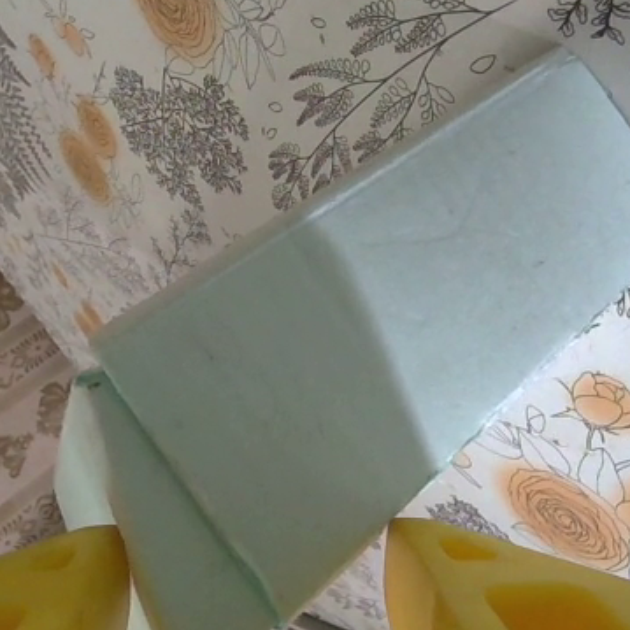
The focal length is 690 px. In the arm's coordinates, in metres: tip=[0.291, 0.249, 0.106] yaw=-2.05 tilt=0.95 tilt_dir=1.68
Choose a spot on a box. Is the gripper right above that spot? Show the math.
Box: at (388, 346)
Spot straight below the gripper: (259, 553)
Offset right in the picture ≈ -0.006 m, after correcting for the viewing angle (in raw pixels, the point is right of the landing spot)
Offset up in the picture ≈ 0.014 m
Picture right, in the arm's axes = (cos(yaw), sin(yaw)) = (cos(-2.05), sin(-2.05)) = (-0.461, -0.887)
Picture up, in the arm's axes = (-sin(yaw), cos(yaw)) = (0.887, -0.461)
Move = offset right × picture right + offset up × picture up = -0.006 × (-0.461, -0.887) + 0.014 × (0.887, -0.461) = (0.015, -0.001) m
New position = tip + move = (0.291, 0.249) + (0.015, -0.001) = (0.306, 0.248) m
Distance to move = √(0.015² + (-0.001)²) = 0.015 m
Lined up (within 0.02 m)? 0.015 < 0.02, so yes
